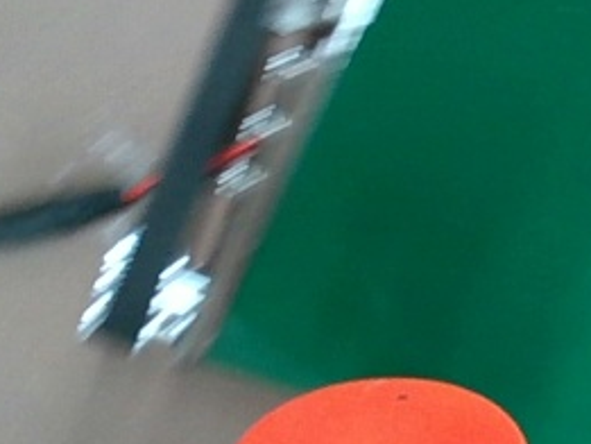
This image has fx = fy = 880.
Say whether the spot at pixel [510, 198] is located less than 500 millimeters from the camera that shot this. Answer: Yes.
The spot at pixel [55, 64] — depth? Answer: 258 millimeters, roughly.
The spot at pixel [186, 64] is how far from the camera? Answer: Depth: 263 millimeters.
I'd like to know the distance between the spot at pixel [55, 64] and the spot at pixel [560, 75]. Answer: Around 139 millimeters, point to point.
